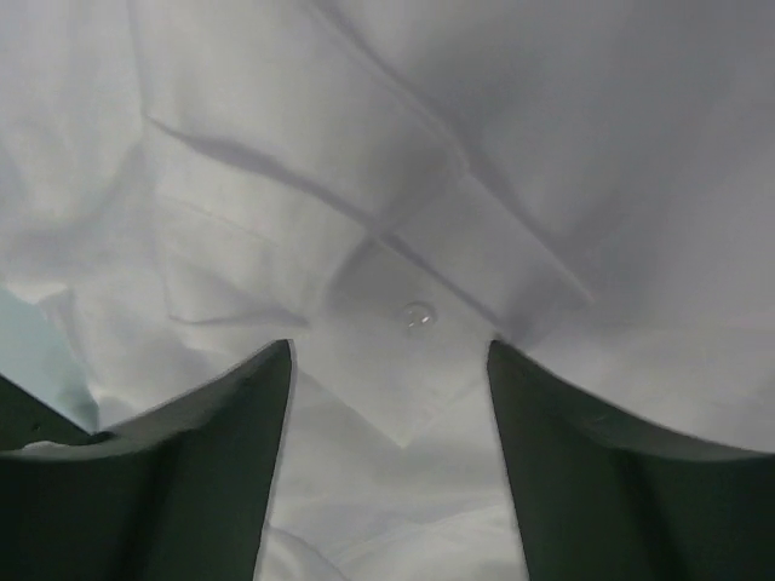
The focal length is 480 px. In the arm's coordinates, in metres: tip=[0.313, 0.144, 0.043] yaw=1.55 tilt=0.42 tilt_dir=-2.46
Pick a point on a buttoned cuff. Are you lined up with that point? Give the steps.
Buttoned cuff: at (418, 317)
Going straight down, the gripper lands at: (406, 310)
Error right in the image: about 0.004 m
Error up in the image: about -0.002 m
Image right, in the arm's axes = (cos(yaw), sin(yaw)) = (cos(1.55), sin(1.55)) = (0.021, 1.000)
Image up, in the arm's axes = (-sin(yaw), cos(yaw)) = (-1.000, 0.021)
Move = error right * image right + error up * image up = 0.004 * (0.021, 1.000) + (-0.002) * (-1.000, 0.021) = (0.002, 0.004) m
Target = tip + move = (0.313, 0.144) + (0.002, 0.004) = (0.315, 0.148) m
Length of the move = sqrt(0.002^2 + 0.004^2) = 0.004 m
Lined up (within 0.02 m)? 0.004 < 0.02, so yes
